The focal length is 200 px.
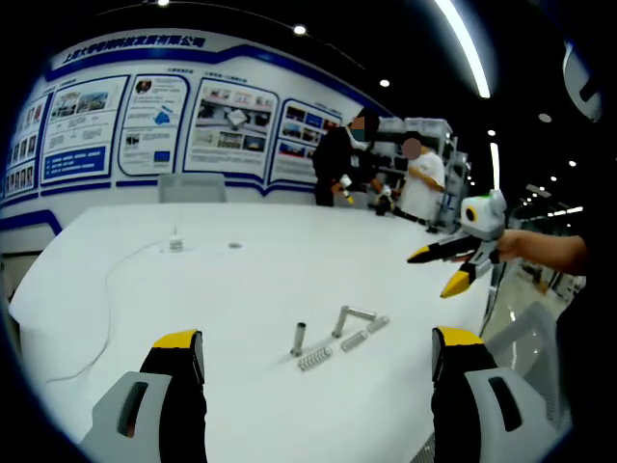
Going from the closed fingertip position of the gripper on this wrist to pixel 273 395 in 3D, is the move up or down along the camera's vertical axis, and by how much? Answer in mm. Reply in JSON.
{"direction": "down", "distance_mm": 125}

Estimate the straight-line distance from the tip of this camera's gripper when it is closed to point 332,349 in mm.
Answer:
192

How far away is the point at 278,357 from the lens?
0.240 meters

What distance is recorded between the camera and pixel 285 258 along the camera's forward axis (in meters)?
0.540

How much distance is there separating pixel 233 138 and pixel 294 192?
105.5 centimetres

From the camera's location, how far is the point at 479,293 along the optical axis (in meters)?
0.512

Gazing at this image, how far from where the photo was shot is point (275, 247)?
0.598m

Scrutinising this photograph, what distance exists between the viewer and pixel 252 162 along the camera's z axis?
2120 mm

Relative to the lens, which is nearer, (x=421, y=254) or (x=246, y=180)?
(x=421, y=254)

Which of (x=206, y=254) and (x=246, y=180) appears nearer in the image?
(x=206, y=254)

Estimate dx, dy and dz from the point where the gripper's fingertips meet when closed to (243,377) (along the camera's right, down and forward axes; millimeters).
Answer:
(-90, 113, 79)

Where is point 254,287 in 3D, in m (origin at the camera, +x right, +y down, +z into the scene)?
(-0.118, 0.101, 0.384)

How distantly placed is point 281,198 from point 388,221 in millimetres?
1501

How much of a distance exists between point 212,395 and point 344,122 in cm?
314.4

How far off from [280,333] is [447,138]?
2.698m

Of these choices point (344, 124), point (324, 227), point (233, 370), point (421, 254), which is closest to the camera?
point (233, 370)

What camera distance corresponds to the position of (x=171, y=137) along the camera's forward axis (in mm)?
1461

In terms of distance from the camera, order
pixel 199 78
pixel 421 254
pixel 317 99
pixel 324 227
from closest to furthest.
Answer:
pixel 421 254, pixel 324 227, pixel 199 78, pixel 317 99

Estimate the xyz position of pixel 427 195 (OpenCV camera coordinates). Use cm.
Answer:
(109.5, -40.0, 174.2)

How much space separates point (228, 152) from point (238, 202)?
58.0cm

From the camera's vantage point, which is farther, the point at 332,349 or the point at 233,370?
the point at 332,349

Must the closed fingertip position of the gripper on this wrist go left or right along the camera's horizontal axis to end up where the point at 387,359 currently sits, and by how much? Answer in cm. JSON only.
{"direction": "right", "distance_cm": 10.8}

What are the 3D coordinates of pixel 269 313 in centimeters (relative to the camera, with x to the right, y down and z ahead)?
(-7.6, 13.1, 32.2)

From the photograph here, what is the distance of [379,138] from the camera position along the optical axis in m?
2.796

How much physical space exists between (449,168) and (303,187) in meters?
2.110

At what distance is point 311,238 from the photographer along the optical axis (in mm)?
735

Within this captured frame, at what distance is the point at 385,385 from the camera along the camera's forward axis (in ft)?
0.693
